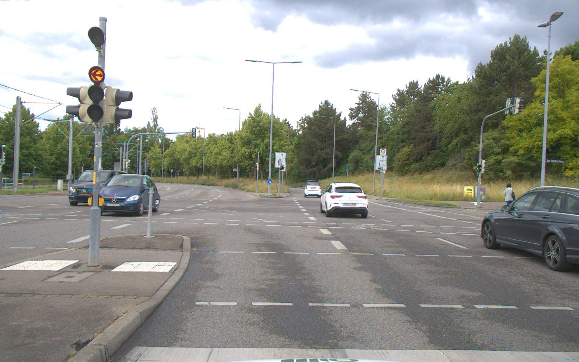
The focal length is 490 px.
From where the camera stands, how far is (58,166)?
76837 millimetres

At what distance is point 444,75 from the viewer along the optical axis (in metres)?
70.9

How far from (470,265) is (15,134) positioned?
71.3 m

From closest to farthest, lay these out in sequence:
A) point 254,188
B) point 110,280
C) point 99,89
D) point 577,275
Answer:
point 110,280, point 99,89, point 577,275, point 254,188

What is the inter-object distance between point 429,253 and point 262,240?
395 cm

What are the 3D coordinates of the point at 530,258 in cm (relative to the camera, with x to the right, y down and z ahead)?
(485, 157, 999)

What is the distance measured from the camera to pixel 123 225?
14817mm

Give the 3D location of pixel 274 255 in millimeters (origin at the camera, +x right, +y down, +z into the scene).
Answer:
(-398, 1486, 9765)

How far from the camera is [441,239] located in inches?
507

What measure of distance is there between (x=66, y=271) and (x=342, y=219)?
1344 centimetres

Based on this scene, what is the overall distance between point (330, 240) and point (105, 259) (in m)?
5.56

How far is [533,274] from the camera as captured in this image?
8.32 m

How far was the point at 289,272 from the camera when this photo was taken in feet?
26.2

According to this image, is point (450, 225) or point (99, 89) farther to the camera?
point (450, 225)

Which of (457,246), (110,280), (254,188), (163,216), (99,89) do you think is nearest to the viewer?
(110,280)

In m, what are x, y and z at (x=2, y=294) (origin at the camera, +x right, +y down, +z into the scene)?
(-3.62, 1.38, 6.04)

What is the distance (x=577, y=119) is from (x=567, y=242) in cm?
4613

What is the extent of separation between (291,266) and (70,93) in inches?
179

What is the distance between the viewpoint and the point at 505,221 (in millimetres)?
10680

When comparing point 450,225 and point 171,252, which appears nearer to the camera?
point 171,252

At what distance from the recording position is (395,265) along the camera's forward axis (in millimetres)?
8740

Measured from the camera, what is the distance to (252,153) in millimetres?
60884
